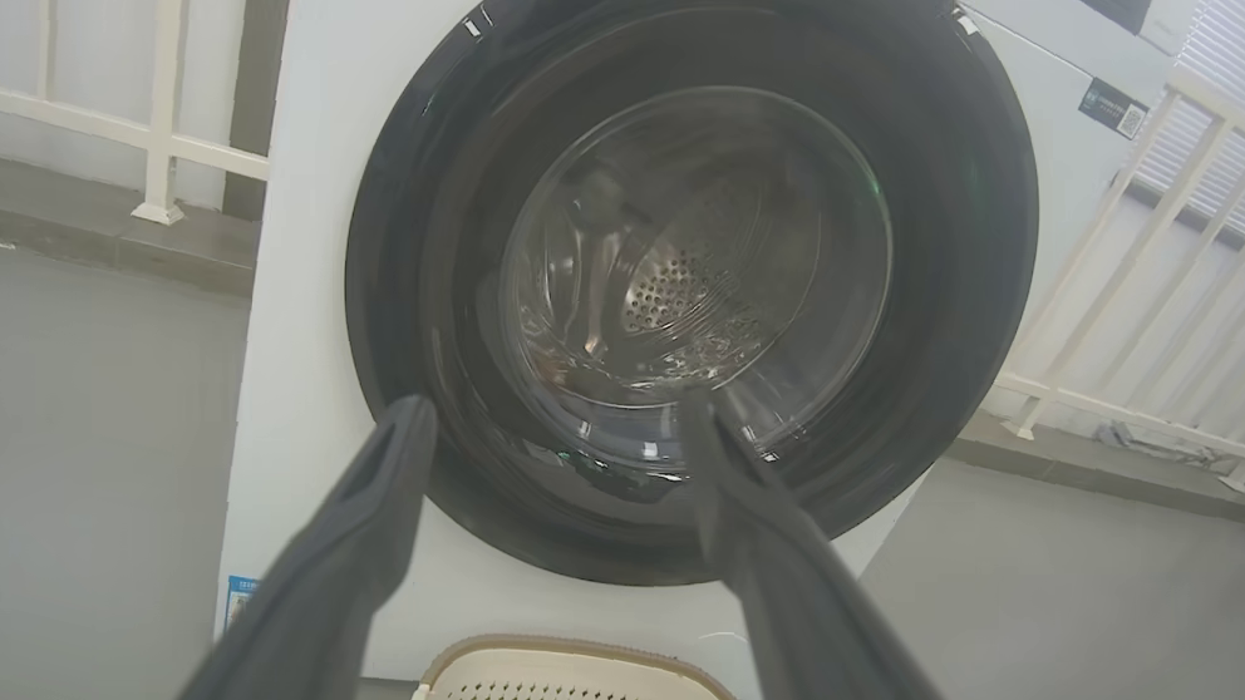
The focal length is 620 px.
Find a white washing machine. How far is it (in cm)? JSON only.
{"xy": [682, 89], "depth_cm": 36.7}
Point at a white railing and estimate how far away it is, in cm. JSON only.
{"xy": [175, 143], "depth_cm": 108.0}
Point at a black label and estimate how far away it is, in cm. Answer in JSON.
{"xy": [1111, 108], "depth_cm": 42.3}
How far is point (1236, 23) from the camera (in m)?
1.279
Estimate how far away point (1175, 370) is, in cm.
155.3
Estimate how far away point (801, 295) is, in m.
0.476
